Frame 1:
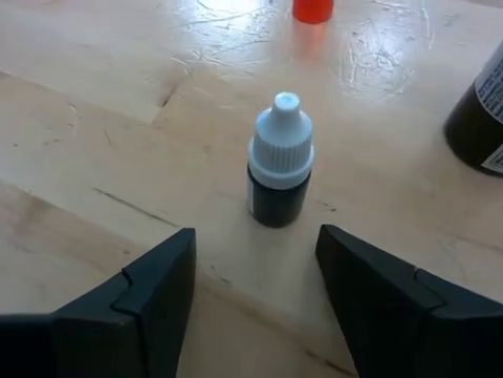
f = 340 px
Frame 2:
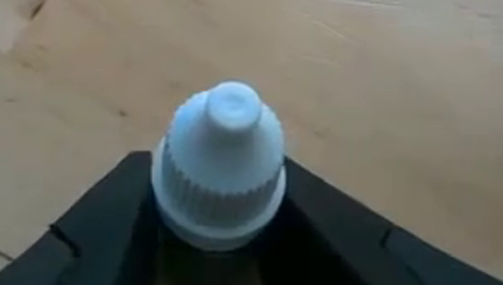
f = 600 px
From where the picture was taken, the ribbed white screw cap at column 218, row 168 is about eight centimetres away.
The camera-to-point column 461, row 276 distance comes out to seven centimetres.
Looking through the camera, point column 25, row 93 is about eleven centimetres away.
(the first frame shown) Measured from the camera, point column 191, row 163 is eleven centimetres away.
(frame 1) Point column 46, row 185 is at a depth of eleven centimetres.
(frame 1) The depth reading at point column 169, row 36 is fourteen centimetres.
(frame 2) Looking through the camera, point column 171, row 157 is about nine centimetres away.
